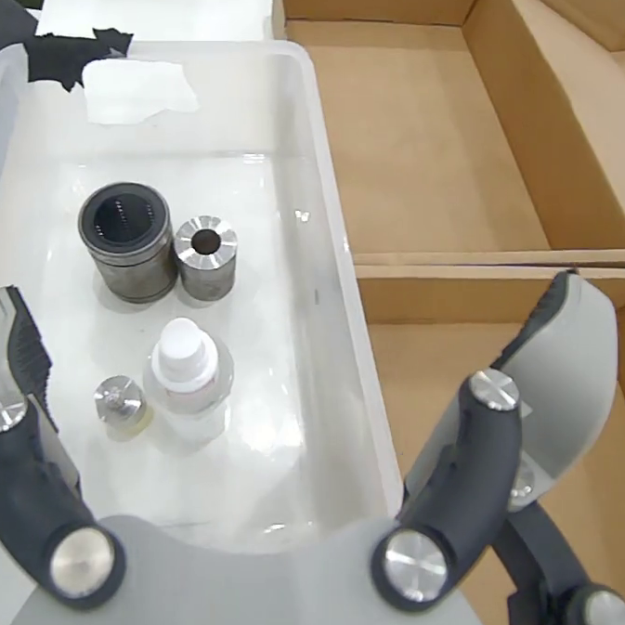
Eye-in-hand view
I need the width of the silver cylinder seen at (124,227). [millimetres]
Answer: ~46 millimeters
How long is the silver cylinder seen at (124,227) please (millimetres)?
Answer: ~78 millimeters
